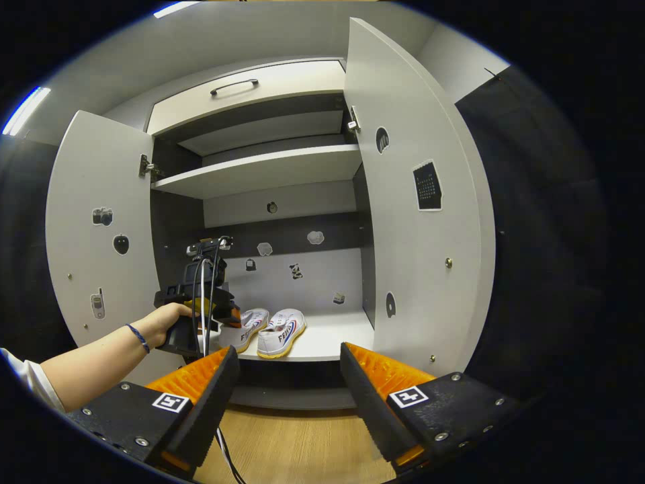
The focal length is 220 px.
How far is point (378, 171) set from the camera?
0.30 metres

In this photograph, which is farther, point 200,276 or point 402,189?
point 200,276

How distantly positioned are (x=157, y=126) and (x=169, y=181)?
192mm

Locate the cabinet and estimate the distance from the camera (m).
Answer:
(263,168), 0.444 m

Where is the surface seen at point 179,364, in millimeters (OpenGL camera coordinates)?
(-359, -372, -385)

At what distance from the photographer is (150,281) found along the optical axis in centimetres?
36.2

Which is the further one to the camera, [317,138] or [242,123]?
[317,138]

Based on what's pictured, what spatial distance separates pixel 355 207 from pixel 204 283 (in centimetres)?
51.4

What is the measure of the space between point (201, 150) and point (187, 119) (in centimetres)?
23.4

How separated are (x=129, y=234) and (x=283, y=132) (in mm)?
541

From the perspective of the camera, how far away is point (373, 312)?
20.30 inches

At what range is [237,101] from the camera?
1.162 feet

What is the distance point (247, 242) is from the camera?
67.9cm

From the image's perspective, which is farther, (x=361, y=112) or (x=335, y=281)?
(x=335, y=281)

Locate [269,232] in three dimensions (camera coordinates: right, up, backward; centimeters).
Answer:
(-17.2, 3.6, -67.8)

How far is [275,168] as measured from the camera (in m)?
0.46

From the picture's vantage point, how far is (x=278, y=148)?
0.65 metres

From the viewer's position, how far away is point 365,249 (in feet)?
1.89
